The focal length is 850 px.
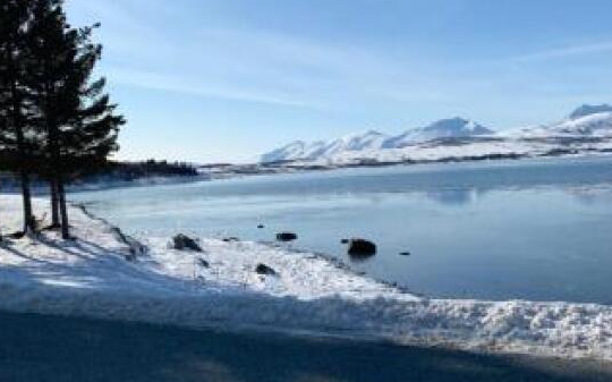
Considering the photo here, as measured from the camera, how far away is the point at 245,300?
14306mm

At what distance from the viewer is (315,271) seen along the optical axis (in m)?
33.9

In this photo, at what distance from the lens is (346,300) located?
1374 cm

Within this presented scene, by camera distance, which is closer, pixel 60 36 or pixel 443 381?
pixel 443 381

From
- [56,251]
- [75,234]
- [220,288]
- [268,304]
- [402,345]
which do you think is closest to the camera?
[402,345]

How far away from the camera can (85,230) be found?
36.0 metres

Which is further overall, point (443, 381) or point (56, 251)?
point (56, 251)

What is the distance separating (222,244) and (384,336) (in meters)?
31.8

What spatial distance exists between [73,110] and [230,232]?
23.1 meters

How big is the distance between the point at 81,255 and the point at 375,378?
20752 mm

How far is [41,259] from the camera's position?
28211 mm

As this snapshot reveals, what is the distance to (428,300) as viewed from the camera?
44.1ft

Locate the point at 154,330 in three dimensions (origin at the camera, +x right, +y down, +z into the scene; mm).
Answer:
(-2325, 2143, 13083)

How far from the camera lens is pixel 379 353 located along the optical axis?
433 inches

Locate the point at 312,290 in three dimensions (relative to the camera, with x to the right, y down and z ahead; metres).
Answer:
(0.20, 3.21, 27.39)

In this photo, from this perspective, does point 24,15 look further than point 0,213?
No

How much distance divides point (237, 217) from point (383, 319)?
59.3 m

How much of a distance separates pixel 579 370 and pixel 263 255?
1155 inches

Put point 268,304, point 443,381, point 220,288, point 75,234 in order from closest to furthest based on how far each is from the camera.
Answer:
1. point 443,381
2. point 268,304
3. point 220,288
4. point 75,234

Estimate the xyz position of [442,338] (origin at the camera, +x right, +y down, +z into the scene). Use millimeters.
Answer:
(1889, 2038, 11749)

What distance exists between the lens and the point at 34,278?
75.0 ft

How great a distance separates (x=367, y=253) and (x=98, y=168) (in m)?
13.3

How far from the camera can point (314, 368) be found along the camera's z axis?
10312 millimetres
